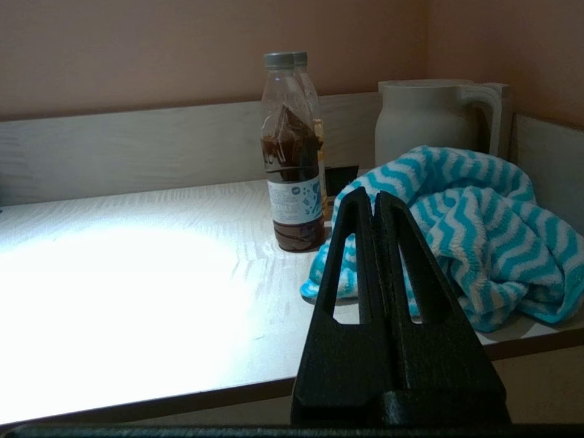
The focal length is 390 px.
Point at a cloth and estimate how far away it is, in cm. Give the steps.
Pixel: (517, 259)
Endpoints: (384, 165), (577, 308)
Size in the image = sqrt((577 - 384)^2 + (308 - 165)^2) = 240 px
Physical size: about 21.6 cm
Distance = focal length * physical size / size in the image = 390 * 21.6 / 240 = 35.1 cm
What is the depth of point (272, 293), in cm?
41.8
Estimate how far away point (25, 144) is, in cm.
69.4
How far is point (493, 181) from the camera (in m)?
0.403
